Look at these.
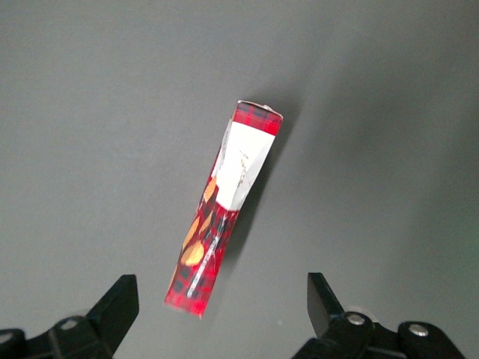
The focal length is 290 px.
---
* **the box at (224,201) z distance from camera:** 25.0 cm.
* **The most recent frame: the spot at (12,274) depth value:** 38.5 cm.
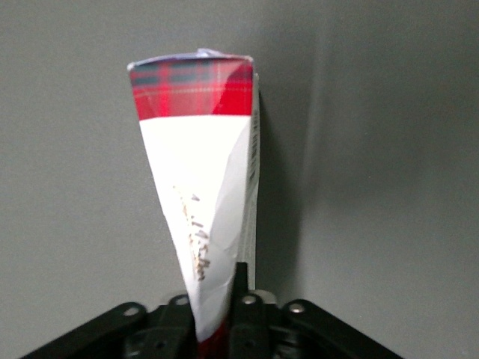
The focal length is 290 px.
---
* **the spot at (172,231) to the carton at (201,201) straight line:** 1.5 cm.
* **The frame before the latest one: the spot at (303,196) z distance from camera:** 36.4 cm.
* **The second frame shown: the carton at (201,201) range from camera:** 10.0 cm.
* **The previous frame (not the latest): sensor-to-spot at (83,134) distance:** 34.4 cm.
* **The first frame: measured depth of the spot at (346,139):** 34.8 cm.
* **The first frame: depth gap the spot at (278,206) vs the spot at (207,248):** 10.4 cm.
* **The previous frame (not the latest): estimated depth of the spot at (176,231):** 37.2 cm.
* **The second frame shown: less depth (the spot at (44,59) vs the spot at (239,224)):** The spot at (239,224).
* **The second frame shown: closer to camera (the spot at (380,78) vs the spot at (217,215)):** The spot at (217,215).
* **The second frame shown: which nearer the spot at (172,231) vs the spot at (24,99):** The spot at (172,231).
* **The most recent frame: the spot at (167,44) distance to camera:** 18.6 cm.
